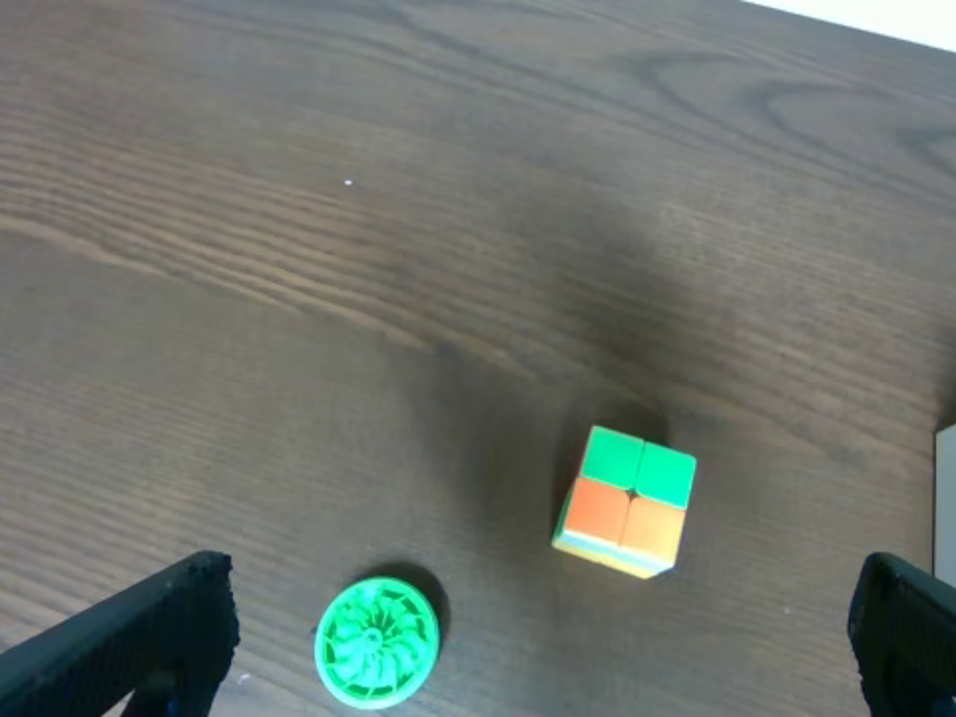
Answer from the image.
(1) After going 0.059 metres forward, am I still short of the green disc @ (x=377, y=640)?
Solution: Yes
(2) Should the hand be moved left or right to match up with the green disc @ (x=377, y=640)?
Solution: Easy: left.
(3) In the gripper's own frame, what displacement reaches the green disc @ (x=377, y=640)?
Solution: Move the gripper 0.066 metres to the left, 0.154 metres down and 0.121 metres forward.
